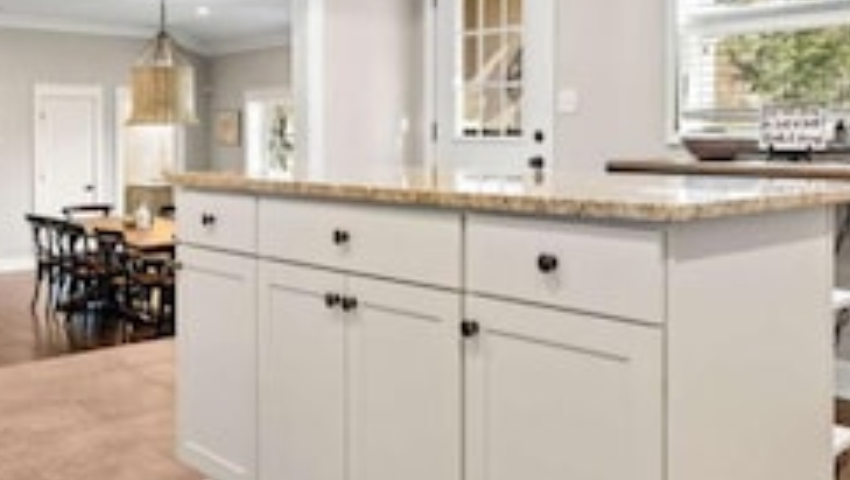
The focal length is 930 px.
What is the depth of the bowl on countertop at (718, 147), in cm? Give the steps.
Edges: (682, 147), (755, 147)
Real span: about 30.6 cm
Apparent span = 755 - 682 = 73 px
Depth = focal length * real span / apparent span = 930 * 30.6 / 73 = 389.8 cm
